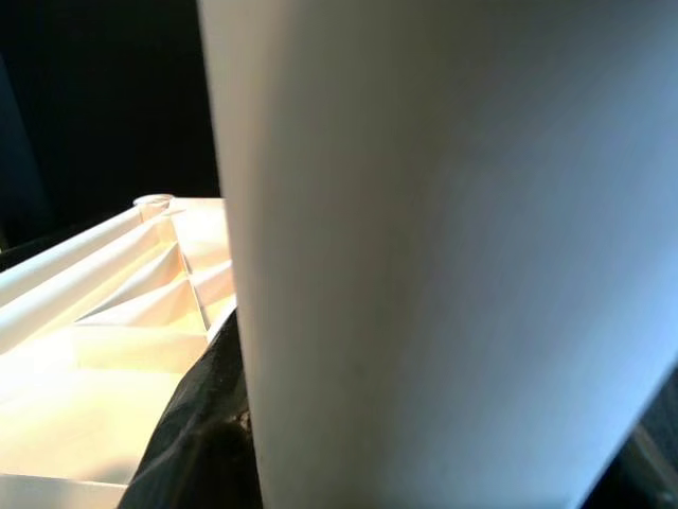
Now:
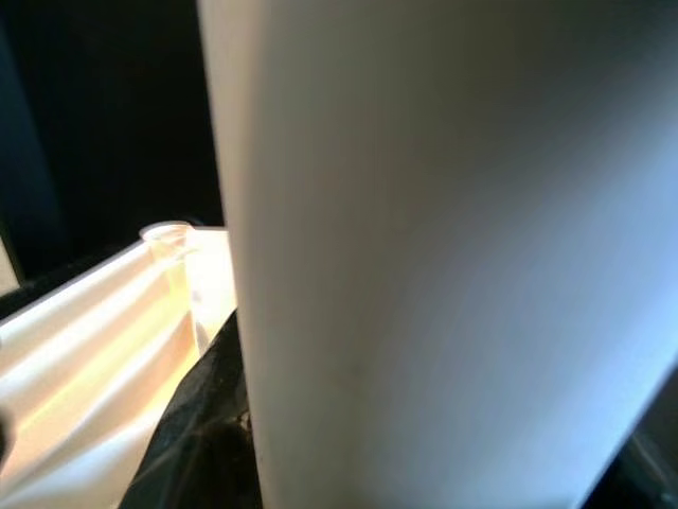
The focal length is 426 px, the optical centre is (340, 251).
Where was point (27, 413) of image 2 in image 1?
[34, 326]
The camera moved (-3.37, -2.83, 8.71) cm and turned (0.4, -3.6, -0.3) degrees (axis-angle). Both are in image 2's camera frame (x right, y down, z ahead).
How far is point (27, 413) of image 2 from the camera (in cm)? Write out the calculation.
In image 1: (34, 326)
Lens distortion: small
Corrected for the turn = (34, 326) rotated by (-0.4, 3.6, 0.3) degrees = (72, 324)
Disparity in y = 324 − 413 = -89 px
Pixels from centre = 324 − 251 = 73 px
Depth = (focal length × move down − pixels from centre × move ahead) / disparity = (426 × (-2.83) − 73 × 8.71) / (-89) = (-1205.58 − 635.83) / (-89) = -1841.41 / (-89) = 20.7 cm
